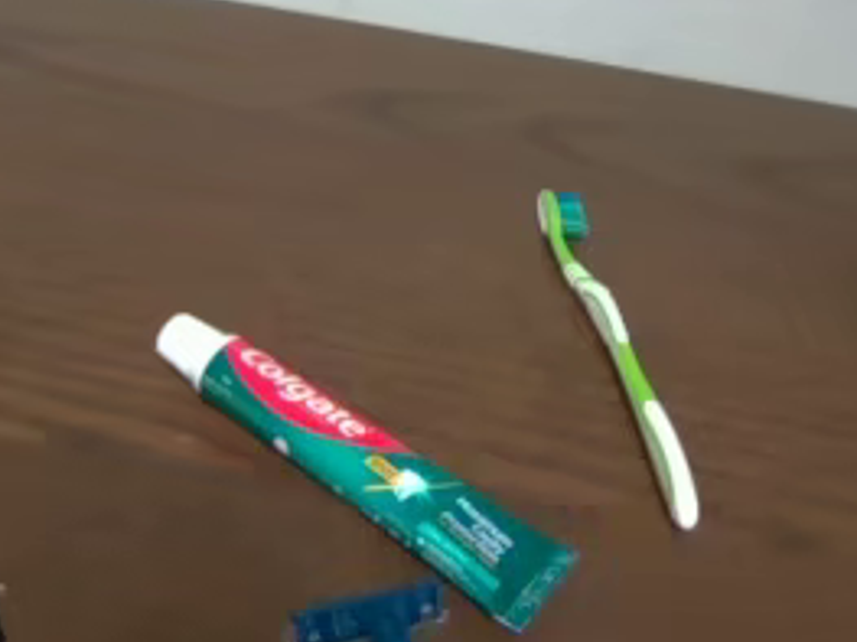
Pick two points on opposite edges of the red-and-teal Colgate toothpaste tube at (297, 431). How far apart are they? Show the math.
True span ≈ 14.4 cm
Endpoints: (158, 342), (547, 593)
Span in the image = √((547 − 158)² + (593 − 342)²) = 463 px
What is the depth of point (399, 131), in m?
0.51
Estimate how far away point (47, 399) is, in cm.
33.1
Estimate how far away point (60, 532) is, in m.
0.29
